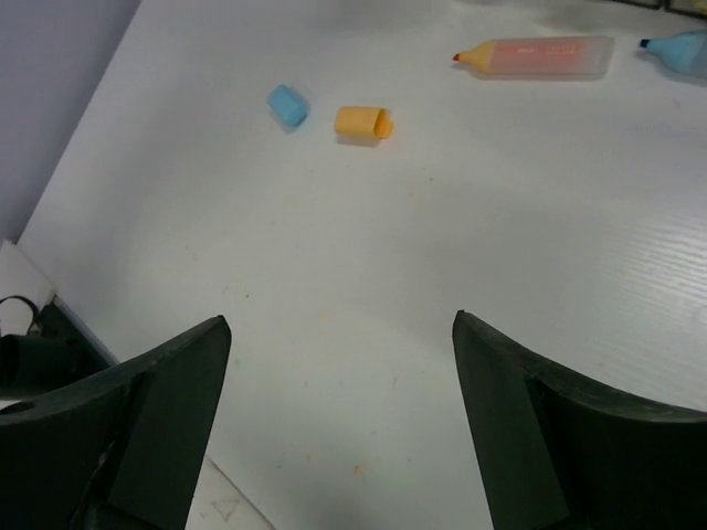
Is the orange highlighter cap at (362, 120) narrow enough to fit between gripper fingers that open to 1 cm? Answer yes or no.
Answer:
no
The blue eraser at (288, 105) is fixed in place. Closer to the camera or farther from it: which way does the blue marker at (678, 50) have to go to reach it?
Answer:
farther
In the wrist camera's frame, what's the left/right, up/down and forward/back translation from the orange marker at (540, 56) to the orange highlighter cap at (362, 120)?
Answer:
11.4 cm left / 2.5 cm down / 5.2 cm forward
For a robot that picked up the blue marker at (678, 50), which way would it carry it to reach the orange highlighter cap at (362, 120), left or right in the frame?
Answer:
left
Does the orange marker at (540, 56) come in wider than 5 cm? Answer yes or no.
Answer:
no
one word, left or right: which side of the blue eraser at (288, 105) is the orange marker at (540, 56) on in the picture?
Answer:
right
